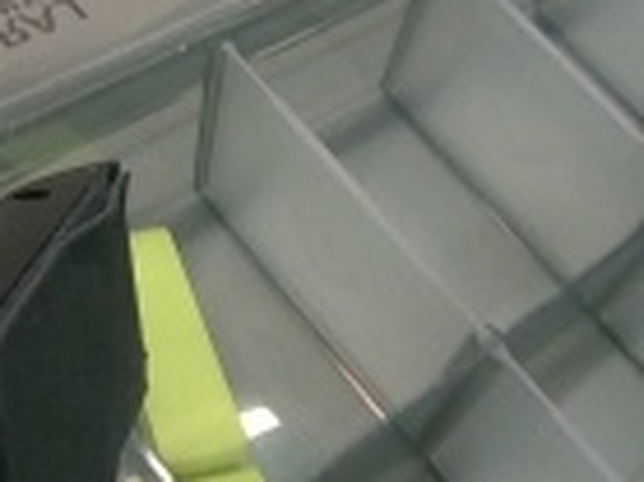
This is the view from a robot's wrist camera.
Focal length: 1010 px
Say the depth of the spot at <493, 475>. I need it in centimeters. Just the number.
15.8
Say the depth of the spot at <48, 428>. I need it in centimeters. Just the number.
8.6
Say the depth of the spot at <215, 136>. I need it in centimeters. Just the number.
17.7
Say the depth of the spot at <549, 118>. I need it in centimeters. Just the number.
18.0
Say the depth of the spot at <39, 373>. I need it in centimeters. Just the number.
8.4
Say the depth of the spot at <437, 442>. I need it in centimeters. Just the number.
16.6
